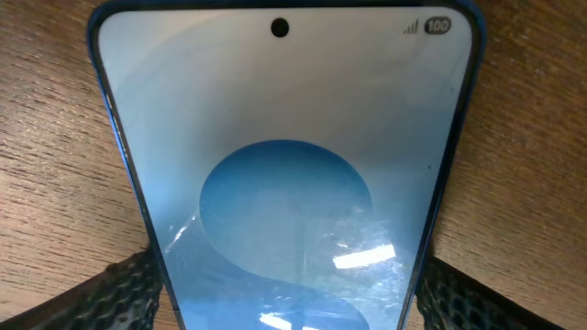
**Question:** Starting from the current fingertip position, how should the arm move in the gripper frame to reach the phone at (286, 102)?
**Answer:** Left by 0.1 centimetres, up by 5.6 centimetres, back by 0.5 centimetres

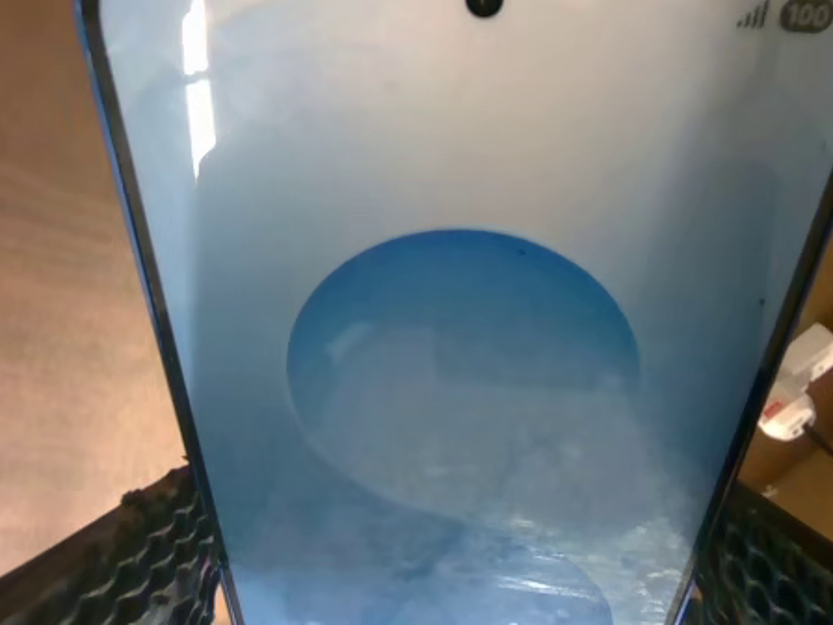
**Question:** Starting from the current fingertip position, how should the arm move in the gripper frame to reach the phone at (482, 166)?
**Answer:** Right by 0.2 centimetres, up by 5.6 centimetres, back by 0.9 centimetres

